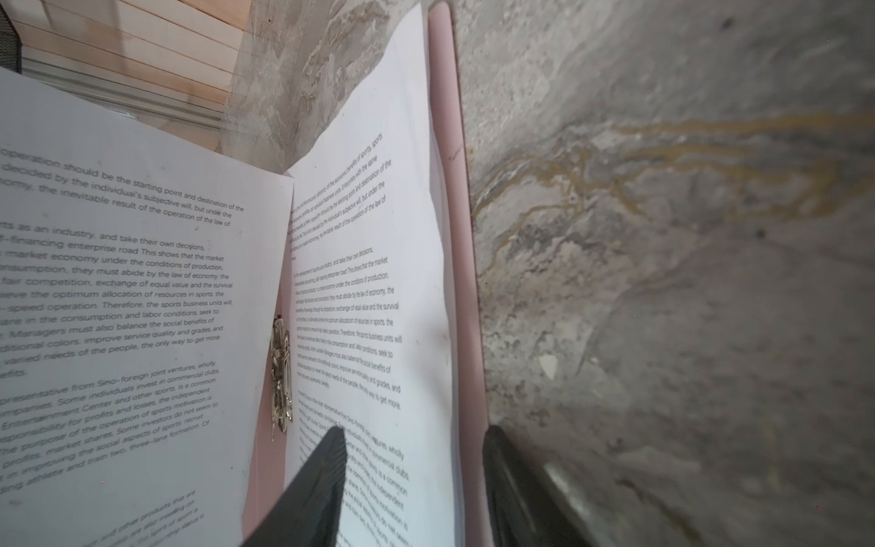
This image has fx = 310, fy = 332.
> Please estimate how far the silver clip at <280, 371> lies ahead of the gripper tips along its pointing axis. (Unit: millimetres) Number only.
128
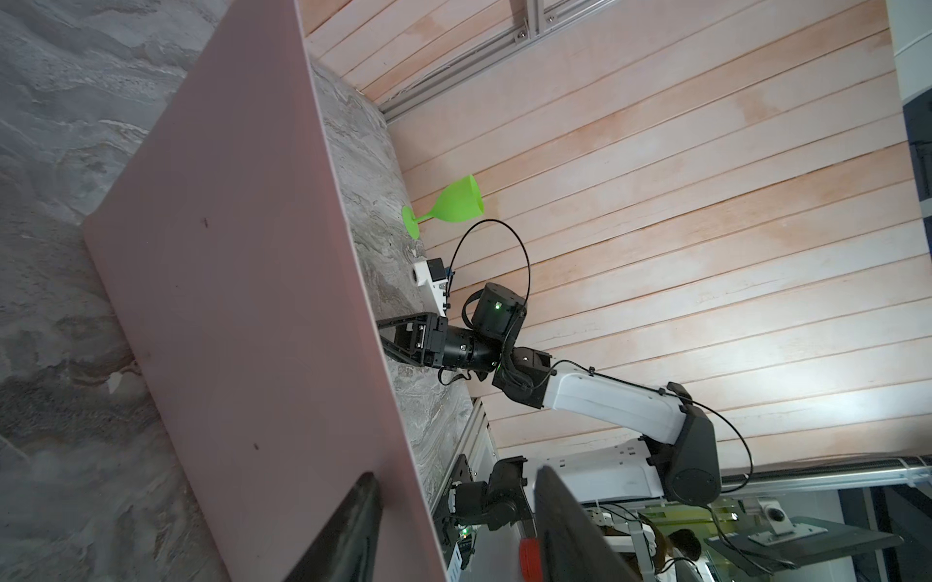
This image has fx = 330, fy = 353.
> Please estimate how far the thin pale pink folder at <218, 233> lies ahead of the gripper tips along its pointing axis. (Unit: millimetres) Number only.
59
